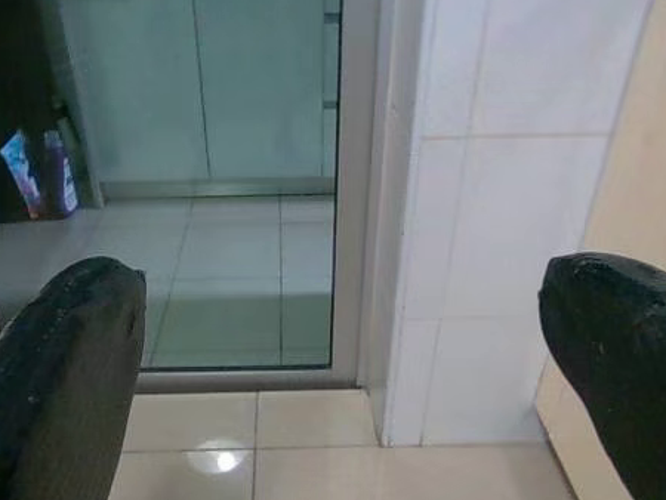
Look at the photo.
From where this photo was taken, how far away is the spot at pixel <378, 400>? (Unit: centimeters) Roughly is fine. 102
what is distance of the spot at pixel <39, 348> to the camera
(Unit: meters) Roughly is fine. 0.07
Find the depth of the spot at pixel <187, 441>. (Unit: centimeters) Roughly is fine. 102
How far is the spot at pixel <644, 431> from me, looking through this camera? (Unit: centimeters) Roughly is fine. 8
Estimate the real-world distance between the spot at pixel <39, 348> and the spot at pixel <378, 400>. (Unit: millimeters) 988
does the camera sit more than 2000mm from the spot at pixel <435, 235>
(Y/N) N.
